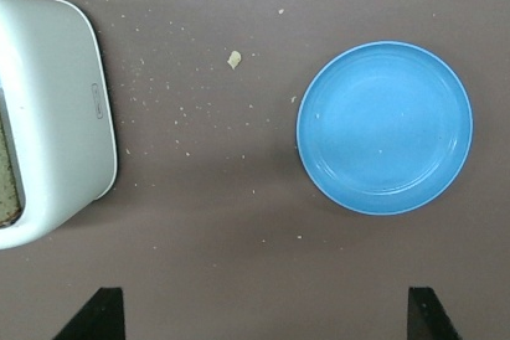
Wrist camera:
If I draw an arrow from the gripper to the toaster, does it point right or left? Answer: left
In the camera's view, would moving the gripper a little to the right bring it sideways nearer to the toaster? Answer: no
